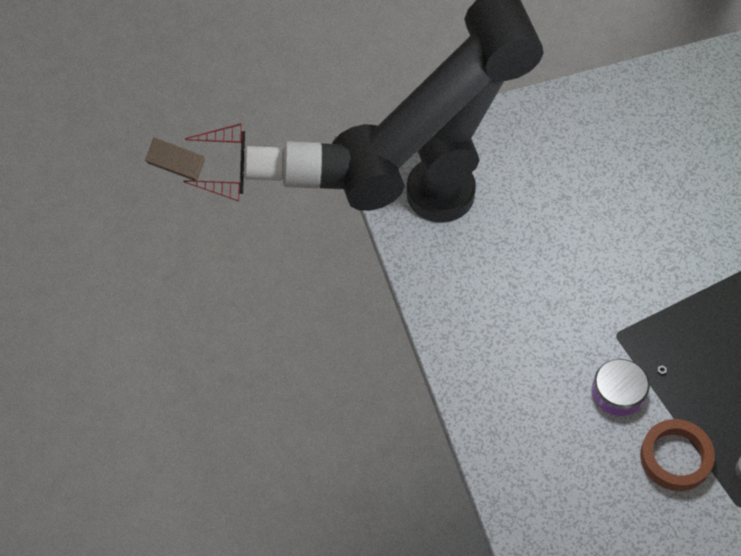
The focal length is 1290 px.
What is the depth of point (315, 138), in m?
3.303
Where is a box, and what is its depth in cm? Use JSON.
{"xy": [175, 159], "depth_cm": 188.4}
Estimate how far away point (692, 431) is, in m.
1.947
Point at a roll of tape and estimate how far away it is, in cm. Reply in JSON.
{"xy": [687, 433], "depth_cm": 195.3}
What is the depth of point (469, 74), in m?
1.873
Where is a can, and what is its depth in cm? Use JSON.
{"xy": [620, 387], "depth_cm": 197.3}
